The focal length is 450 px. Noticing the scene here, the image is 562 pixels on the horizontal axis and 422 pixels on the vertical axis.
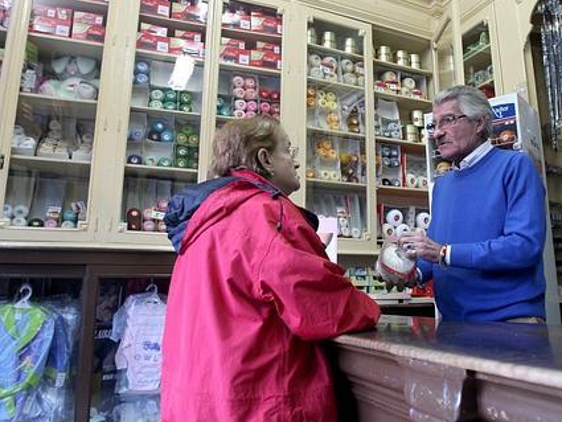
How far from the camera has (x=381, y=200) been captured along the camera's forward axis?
3.03 m

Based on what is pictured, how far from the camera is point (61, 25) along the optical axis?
2529mm

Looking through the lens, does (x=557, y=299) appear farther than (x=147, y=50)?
No

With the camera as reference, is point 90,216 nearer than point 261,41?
Yes

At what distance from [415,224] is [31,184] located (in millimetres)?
2321

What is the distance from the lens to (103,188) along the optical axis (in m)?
2.33

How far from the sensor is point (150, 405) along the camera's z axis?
229cm

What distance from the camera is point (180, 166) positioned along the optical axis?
103 inches

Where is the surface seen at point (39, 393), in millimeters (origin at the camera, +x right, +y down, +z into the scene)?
(-1084, 826, 2127)

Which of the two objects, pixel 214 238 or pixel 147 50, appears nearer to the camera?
pixel 214 238

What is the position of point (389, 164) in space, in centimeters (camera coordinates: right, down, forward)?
(76, -32, 309)

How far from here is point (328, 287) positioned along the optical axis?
2.49 feet

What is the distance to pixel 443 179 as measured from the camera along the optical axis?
1.46 meters

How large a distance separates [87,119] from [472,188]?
211 centimetres

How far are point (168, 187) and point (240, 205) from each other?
1.88 m

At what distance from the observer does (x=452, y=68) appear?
2.86m

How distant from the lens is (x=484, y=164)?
4.23 feet

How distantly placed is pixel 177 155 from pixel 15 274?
991mm

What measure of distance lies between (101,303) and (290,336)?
1.84 meters

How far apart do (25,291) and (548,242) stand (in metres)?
2.58

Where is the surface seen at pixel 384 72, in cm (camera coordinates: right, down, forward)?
(76, -102, 324)

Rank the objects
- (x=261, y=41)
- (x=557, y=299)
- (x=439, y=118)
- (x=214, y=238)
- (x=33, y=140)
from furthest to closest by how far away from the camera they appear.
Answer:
(x=261, y=41), (x=33, y=140), (x=557, y=299), (x=439, y=118), (x=214, y=238)

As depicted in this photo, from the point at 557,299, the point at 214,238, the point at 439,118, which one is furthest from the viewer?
the point at 557,299
